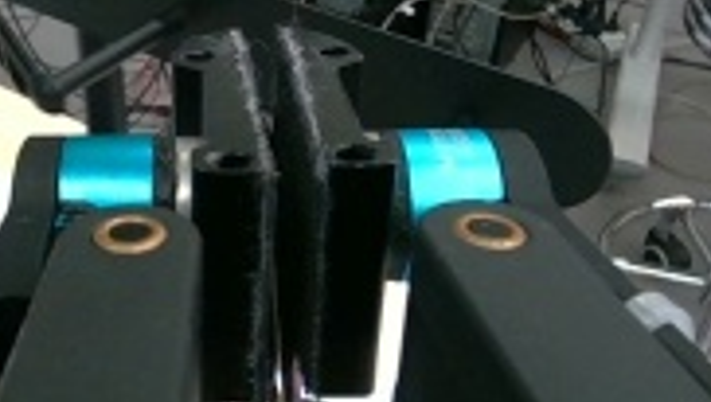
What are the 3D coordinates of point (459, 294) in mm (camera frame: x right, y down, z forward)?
(8, 7, 71)

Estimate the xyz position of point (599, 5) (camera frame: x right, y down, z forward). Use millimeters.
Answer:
(519, -429, 1960)

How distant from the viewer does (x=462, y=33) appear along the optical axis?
1617mm

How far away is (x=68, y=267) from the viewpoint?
0.067 metres

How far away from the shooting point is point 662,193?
1.535 m

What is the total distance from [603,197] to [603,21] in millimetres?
579

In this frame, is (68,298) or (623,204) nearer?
(68,298)

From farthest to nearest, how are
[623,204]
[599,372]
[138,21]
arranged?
[623,204] > [138,21] > [599,372]

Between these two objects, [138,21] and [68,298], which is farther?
[138,21]

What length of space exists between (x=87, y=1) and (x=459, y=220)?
0.457 ft

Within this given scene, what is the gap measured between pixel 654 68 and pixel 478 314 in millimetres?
1742

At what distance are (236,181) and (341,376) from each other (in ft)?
0.082

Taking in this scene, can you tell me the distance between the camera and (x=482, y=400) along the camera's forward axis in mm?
68

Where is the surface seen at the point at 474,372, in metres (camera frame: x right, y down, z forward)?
(0.009, 0.013, 0.069)

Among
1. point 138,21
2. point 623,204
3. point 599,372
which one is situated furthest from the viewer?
point 623,204

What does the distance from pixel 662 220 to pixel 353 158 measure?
53.62 inches

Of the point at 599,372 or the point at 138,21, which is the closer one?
the point at 599,372

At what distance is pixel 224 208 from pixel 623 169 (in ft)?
4.845

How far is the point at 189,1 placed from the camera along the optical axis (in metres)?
0.178

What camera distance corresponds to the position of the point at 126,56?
16.7 centimetres

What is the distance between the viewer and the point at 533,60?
6.061ft

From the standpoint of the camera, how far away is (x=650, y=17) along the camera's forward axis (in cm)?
166.0

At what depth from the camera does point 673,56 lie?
1.900m
